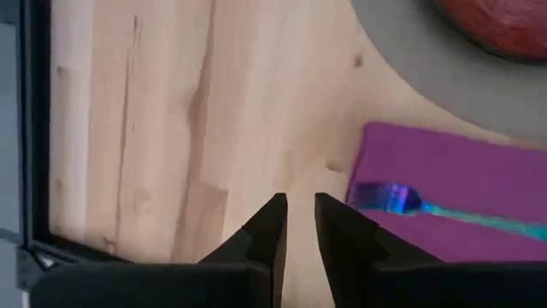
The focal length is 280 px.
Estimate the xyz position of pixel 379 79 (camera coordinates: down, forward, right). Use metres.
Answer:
(-0.066, 0.235, 0.088)

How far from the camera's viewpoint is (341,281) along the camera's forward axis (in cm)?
7.7

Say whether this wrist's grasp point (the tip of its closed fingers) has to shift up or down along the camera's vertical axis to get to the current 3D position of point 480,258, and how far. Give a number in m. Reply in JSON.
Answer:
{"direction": "down", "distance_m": 0.069}

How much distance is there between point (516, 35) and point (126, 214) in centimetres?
39.7

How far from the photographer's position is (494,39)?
0.194m

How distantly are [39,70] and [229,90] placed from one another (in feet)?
0.710

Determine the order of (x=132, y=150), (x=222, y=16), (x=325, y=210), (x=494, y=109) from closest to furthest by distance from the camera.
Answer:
(x=325, y=210) < (x=494, y=109) < (x=222, y=16) < (x=132, y=150)

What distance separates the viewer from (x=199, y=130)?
0.919 feet

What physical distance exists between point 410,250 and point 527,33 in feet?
0.738

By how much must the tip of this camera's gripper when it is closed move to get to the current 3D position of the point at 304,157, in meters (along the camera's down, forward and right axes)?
(-0.018, 0.153, 0.017)

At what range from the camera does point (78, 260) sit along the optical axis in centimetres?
32.6

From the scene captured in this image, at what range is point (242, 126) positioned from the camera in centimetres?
27.0

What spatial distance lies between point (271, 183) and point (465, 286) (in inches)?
9.48

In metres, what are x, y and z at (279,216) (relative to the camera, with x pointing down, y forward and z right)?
(0.018, 0.083, 0.001)

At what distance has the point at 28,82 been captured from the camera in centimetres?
29.3

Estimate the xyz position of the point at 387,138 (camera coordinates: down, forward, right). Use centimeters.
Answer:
(-1.6, 23.6, 9.6)

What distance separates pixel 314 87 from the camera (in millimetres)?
248

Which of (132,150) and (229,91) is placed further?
(132,150)

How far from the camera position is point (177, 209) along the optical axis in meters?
0.303

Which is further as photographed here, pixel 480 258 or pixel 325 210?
pixel 480 258

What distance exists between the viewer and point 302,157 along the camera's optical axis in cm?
26.3

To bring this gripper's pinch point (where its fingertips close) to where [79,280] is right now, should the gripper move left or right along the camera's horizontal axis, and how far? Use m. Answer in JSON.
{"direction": "left", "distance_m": 0.035}

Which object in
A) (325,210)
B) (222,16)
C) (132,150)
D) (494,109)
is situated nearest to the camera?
(325,210)

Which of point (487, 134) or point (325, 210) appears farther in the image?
point (487, 134)

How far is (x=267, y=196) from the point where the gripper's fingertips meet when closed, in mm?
170

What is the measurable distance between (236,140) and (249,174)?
0.120 ft

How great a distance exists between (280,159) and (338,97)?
78 mm
